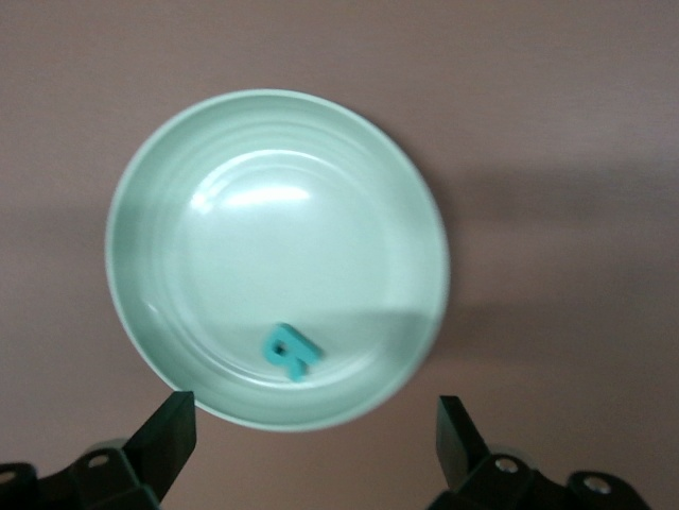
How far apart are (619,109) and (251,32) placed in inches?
8.30

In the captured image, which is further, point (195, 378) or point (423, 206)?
point (195, 378)

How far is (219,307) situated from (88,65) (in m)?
0.171

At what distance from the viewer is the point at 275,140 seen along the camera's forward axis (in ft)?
0.788

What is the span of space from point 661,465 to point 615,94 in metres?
0.229

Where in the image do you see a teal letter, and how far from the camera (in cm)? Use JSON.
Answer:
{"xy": [289, 352], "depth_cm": 26.2}

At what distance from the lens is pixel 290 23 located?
0.235m

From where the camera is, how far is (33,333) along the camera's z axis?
294 mm

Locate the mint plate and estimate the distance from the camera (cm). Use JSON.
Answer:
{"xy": [265, 213], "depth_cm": 25.3}

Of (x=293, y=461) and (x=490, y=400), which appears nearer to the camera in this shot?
(x=490, y=400)

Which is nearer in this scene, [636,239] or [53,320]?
[636,239]

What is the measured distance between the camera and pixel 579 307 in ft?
0.805

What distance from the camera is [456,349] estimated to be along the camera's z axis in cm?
25.9

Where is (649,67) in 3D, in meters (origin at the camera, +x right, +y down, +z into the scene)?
(0.164, -0.102, 0.218)

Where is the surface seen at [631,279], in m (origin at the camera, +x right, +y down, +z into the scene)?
(0.169, 0.012, 0.239)

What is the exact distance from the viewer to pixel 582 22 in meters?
0.217

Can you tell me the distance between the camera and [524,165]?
9.21 inches

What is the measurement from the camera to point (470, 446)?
11.6 cm
